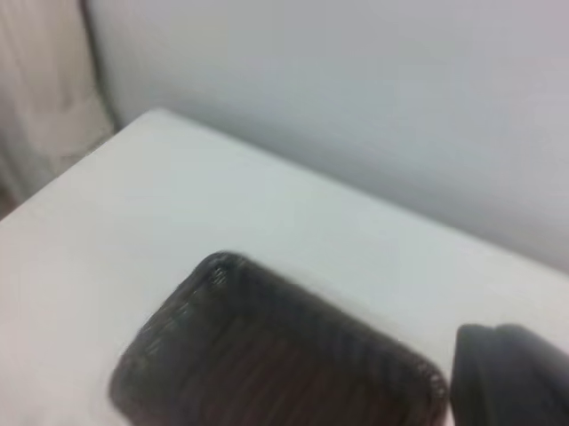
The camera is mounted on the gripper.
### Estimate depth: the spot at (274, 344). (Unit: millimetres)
616

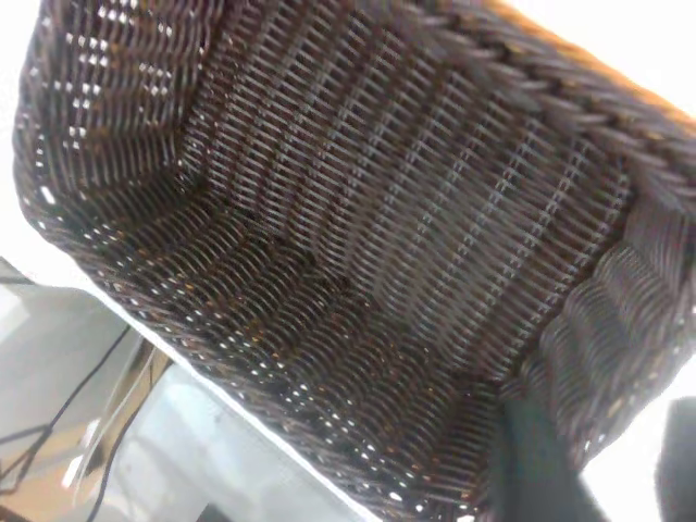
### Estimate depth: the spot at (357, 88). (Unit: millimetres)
360

